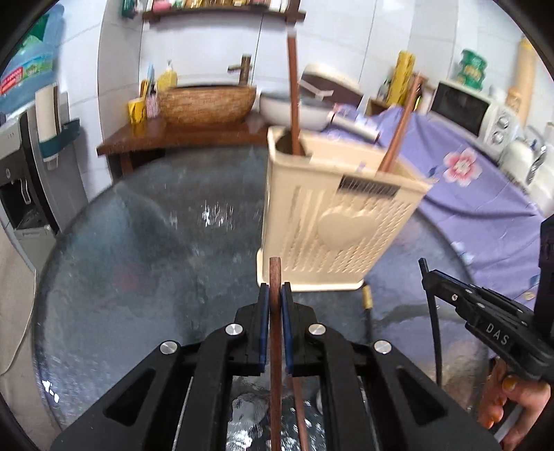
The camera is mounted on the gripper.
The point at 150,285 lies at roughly 21 cm from the camera.
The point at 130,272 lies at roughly 22 cm from the camera.
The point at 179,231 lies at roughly 28 cm from the camera.
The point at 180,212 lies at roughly 31 cm from the camera.
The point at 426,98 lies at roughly 70 cm from the camera.
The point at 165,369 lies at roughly 6 cm from the camera.
